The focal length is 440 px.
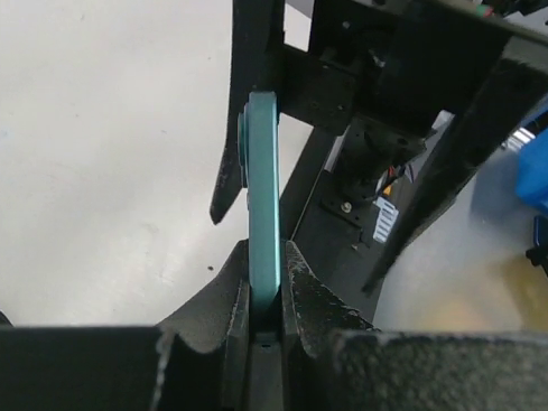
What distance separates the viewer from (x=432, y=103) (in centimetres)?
19.7

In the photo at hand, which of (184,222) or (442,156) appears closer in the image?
(442,156)

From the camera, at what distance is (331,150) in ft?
2.113

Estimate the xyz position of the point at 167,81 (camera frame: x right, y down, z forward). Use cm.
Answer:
(-14.2, -16.6, 58.4)

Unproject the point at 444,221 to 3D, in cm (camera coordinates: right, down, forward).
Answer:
(25.9, 2.4, 66.9)

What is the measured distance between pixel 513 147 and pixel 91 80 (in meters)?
0.747

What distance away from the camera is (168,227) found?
49.1 cm

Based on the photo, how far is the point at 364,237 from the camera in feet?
1.926

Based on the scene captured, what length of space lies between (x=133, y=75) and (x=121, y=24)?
91 mm

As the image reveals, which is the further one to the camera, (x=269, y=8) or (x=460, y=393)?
(x=269, y=8)

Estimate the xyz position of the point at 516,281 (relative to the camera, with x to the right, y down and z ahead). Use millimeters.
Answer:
(372, 117, 673)

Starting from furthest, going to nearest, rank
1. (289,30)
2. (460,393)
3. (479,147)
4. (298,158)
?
(289,30), (298,158), (479,147), (460,393)

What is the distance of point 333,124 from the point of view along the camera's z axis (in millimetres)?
245

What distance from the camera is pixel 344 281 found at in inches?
21.51

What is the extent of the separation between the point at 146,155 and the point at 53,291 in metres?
0.186

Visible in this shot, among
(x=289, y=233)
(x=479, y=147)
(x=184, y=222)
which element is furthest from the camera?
(x=289, y=233)

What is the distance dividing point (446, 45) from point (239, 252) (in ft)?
0.385

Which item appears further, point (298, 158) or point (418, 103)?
point (298, 158)

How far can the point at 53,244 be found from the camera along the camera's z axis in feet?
1.427

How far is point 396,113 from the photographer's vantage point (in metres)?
0.227

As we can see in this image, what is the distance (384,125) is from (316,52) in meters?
0.054

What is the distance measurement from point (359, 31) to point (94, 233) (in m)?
0.357

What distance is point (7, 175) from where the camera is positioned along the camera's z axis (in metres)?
0.447
